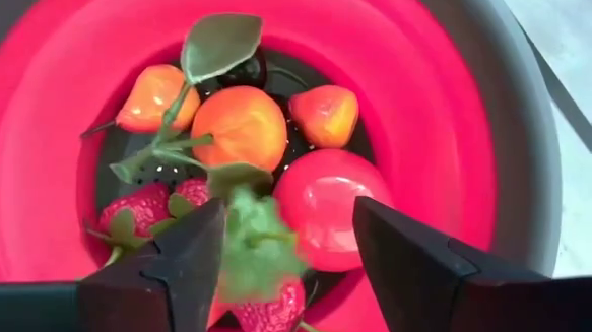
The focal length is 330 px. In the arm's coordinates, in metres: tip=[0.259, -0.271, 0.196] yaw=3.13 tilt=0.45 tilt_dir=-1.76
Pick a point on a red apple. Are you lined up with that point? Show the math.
Red apple: pixel (323, 203)
Where the gripper would land: (283, 209)
Gap right in the image ~ 0.015 m
Gap up in the image ~ 0.003 m
Image right, in the arm's axes = (cos(yaw), sin(yaw)) = (cos(3.13), sin(3.13)) = (-1.000, 0.012)
Image up, in the arm's axes = (-sin(yaw), cos(yaw)) = (-0.012, -1.000)
Move = gap right * image right + gap up * image up = 0.015 * (-1.000, 0.012) + 0.003 * (-0.012, -1.000) = (-0.015, -0.003) m
Target = tip + move = (0.259, -0.271) + (-0.015, -0.003) = (0.244, -0.274) m
Distance to move = sqrt((-0.015)**2 + (-0.003)**2) = 0.015 m
Lined up (within 0.02 m)? 0.015 < 0.02, so yes
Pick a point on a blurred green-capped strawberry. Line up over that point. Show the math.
Blurred green-capped strawberry: pixel (266, 281)
Where the gripper would land: (283, 209)
Gap right in the image ~ -0.008 m
Gap up in the image ~ -0.028 m
Image right, in the arm's axes = (cos(yaw), sin(yaw)) = (cos(3.13), sin(3.13)) = (-1.000, 0.012)
Image up, in the arm's axes = (-sin(yaw), cos(yaw)) = (-0.012, -1.000)
Move = gap right * image right + gap up * image up = -0.008 * (-1.000, 0.012) + (-0.028) * (-0.012, -1.000) = (0.008, 0.028) m
Target = tip + move = (0.259, -0.271) + (0.008, 0.028) = (0.267, -0.243) m
Distance to move = sqrt(0.008**2 + 0.028**2) = 0.029 m
Lined up before moving (within 0.02 m)? 0.029 >= 0.02, so no
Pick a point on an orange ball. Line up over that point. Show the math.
Orange ball: pixel (243, 127)
Where the gripper would land: (283, 209)
Gap right in the image ~ -0.017 m
Gap up in the image ~ 0.033 m
Image right, in the arm's axes = (cos(yaw), sin(yaw)) = (cos(3.13), sin(3.13)) = (-1.000, 0.012)
Image up, in the arm's axes = (-sin(yaw), cos(yaw)) = (-0.012, -1.000)
Move = gap right * image right + gap up * image up = -0.017 * (-1.000, 0.012) + 0.033 * (-0.012, -1.000) = (0.017, -0.033) m
Target = tip + move = (0.259, -0.271) + (0.017, -0.033) = (0.276, -0.304) m
Distance to move = sqrt(0.017**2 + (-0.033)**2) = 0.037 m
Lined up before moving (within 0.02 m)? 0.037 >= 0.02, so no
